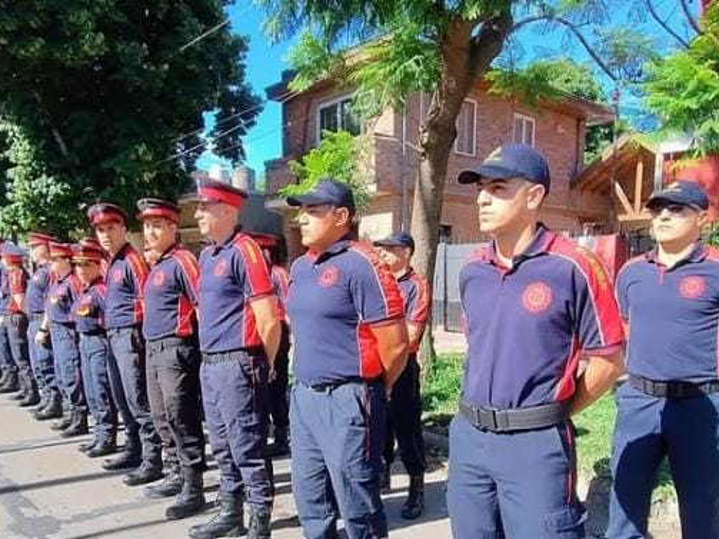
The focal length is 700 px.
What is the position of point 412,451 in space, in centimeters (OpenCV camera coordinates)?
(34, 118, 457)

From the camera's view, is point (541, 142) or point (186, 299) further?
point (541, 142)

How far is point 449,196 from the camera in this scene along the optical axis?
1613 cm

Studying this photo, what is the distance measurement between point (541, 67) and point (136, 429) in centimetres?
539

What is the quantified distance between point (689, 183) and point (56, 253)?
5601 millimetres

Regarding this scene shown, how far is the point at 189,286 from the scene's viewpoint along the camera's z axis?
4.54 meters

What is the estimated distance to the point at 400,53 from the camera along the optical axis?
6.38 metres

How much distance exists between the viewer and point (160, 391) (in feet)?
14.9

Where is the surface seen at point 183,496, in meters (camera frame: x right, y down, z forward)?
(-1.13, 1.46, 4.44)

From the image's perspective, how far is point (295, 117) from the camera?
57.3 ft

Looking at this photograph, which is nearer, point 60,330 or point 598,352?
point 598,352

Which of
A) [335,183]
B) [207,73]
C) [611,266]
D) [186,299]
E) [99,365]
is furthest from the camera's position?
[207,73]

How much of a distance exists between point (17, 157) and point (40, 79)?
146 cm

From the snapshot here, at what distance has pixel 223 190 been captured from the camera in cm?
408

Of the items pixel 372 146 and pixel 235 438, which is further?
pixel 372 146

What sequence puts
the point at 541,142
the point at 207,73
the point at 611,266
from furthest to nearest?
the point at 541,142
the point at 207,73
the point at 611,266

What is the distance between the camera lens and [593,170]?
748 inches

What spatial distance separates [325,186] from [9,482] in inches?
138

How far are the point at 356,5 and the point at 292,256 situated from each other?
475 inches

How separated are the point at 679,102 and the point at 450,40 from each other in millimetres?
2215

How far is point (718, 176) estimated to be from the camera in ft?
38.2

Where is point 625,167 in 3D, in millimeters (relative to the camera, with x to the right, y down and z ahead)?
(7289, -2786, 19367)

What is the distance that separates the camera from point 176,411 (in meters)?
4.43
